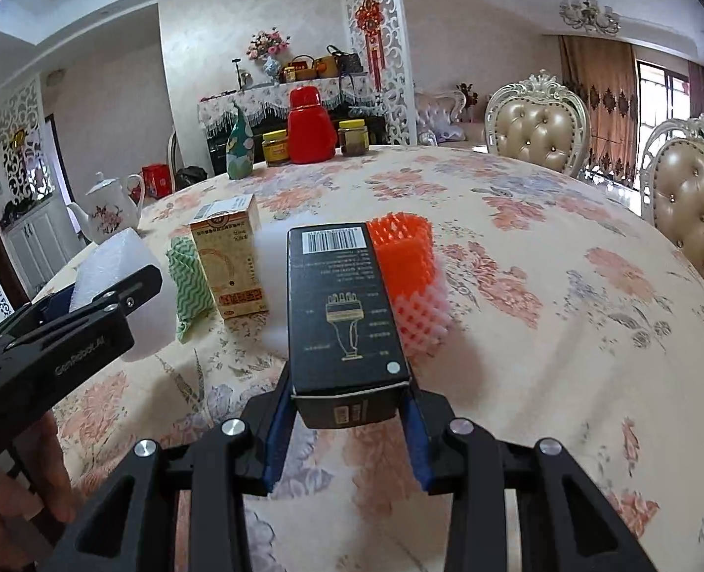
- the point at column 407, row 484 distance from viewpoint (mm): 133
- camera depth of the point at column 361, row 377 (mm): 94
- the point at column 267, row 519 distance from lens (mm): 120
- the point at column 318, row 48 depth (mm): 2304
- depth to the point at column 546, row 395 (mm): 162
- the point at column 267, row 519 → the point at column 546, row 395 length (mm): 185
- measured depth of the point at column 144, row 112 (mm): 2134
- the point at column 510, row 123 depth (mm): 1097
